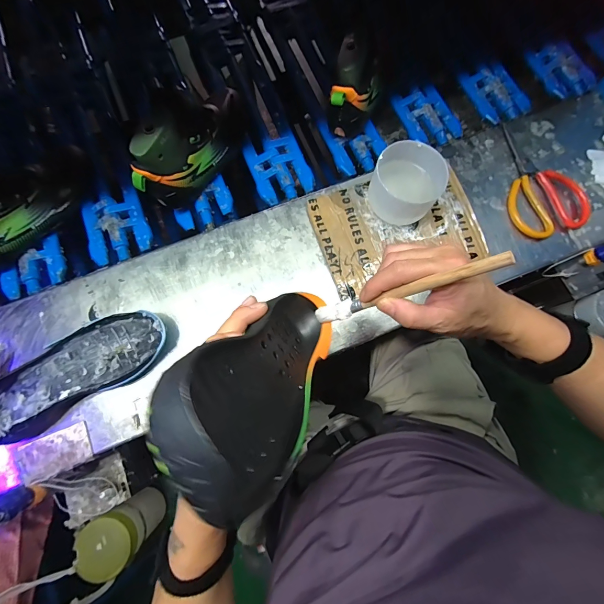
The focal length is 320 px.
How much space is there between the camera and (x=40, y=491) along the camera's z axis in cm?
39.3

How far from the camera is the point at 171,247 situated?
47.8 centimetres

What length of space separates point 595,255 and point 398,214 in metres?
0.305

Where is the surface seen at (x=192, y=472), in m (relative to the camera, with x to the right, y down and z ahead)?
(-0.042, 0.066, 0.124)

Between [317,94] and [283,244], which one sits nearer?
[283,244]

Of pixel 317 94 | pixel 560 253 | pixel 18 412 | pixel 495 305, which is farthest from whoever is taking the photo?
pixel 317 94

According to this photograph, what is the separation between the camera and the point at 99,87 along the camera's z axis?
58.4 cm

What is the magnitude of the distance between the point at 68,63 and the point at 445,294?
781 mm

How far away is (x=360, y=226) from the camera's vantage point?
0.473m

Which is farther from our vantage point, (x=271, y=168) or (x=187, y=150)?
(x=271, y=168)

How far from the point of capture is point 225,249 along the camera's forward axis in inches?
18.66

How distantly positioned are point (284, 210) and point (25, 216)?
0.381 meters

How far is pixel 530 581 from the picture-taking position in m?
0.190

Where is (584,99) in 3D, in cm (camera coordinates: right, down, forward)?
(48.4, -34.6, 55.2)

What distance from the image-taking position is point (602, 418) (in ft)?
1.021

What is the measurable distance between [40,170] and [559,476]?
1706 mm

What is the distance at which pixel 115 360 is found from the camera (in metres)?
0.425

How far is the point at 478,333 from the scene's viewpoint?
0.291 m

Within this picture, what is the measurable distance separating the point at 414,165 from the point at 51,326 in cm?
55.8

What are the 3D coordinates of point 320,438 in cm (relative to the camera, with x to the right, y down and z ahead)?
(2.5, 18.4, 43.3)

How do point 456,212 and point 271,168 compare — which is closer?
point 456,212

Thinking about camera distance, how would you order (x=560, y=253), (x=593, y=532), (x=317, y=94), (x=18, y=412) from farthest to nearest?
(x=317, y=94) > (x=560, y=253) > (x=18, y=412) > (x=593, y=532)

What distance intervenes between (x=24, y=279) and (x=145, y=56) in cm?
45.0
